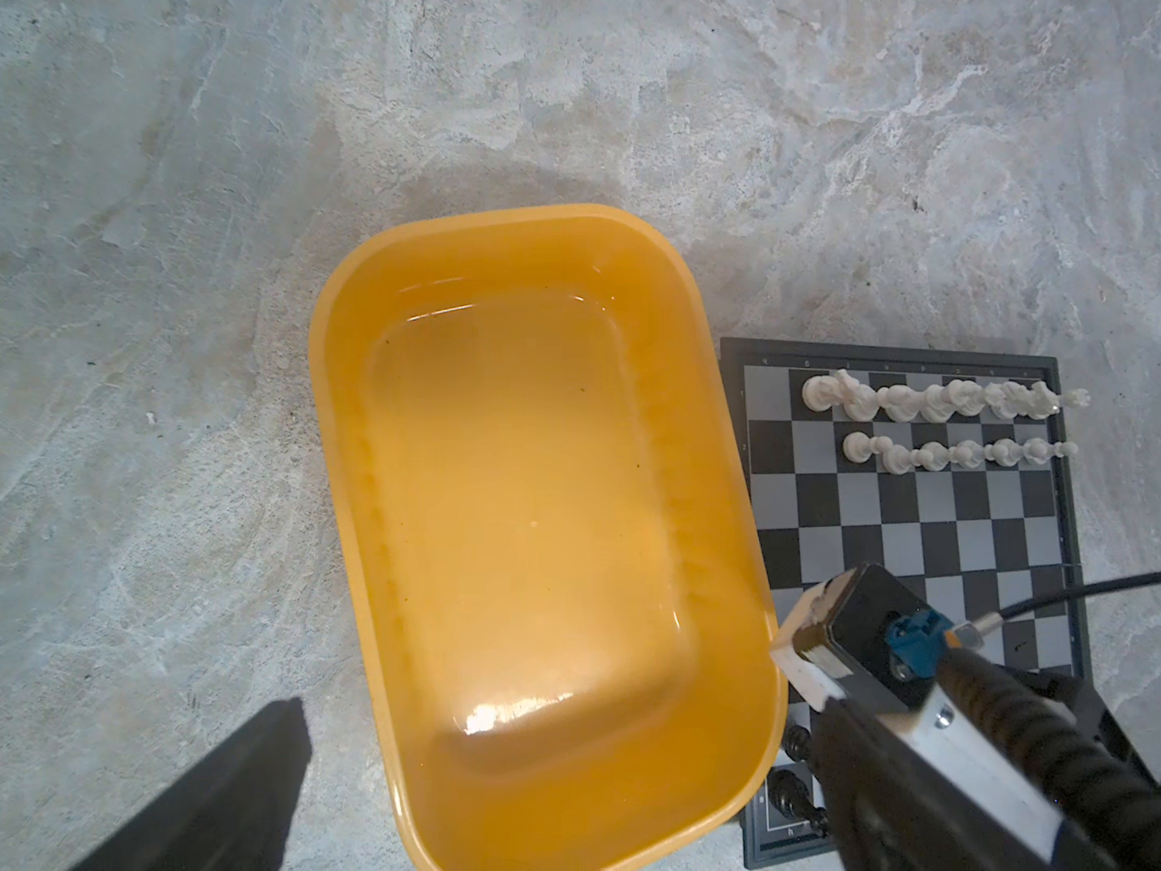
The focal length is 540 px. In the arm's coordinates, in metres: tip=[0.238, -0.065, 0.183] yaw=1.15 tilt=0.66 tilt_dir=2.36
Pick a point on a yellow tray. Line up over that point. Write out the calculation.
Yellow tray: at (542, 503)
Going straight down, the gripper lands at: (457, 585)
Error right in the picture: about 0.041 m
Error up in the picture: about 0.036 m
Picture right, in the arm's axes = (cos(yaw), sin(yaw)) = (cos(1.15), sin(1.15)) = (0.408, 0.913)
Picture up, in the arm's axes = (-sin(yaw), cos(yaw)) = (-0.913, 0.408)
Move = error right * picture right + error up * picture up = 0.041 * (0.408, 0.913) + 0.036 * (-0.913, 0.408) = (-0.016, 0.052) m
Goal = tip + move = (0.238, -0.065) + (-0.016, 0.052) = (0.222, -0.013) m
Distance to move = sqrt((-0.016)^2 + 0.052^2) = 0.054 m
Already lined up (within 0.02 m)? 0.054 >= 0.02, so no
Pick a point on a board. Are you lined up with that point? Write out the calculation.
Board: at (969, 534)
Going straight down, the gripper lands at: (457, 585)
Error right in the picture: about 0.300 m
Error up in the picture: about 0.018 m
Picture right, in the arm's axes = (cos(yaw), sin(yaw)) = (cos(1.15), sin(1.15)) = (0.408, 0.913)
Picture up, in the arm's axes = (-sin(yaw), cos(yaw)) = (-0.913, 0.408)
Move = error right * picture right + error up * picture up = 0.300 * (0.408, 0.913) + 0.018 * (-0.913, 0.408) = (0.106, 0.281) m
Goal = tip + move = (0.238, -0.065) + (0.106, 0.281) = (0.344, 0.216) m
Distance to move = sqrt(0.106^2 + 0.281^2) = 0.300 m
Lined up (within 0.02 m)? 0.300 >= 0.02, so no
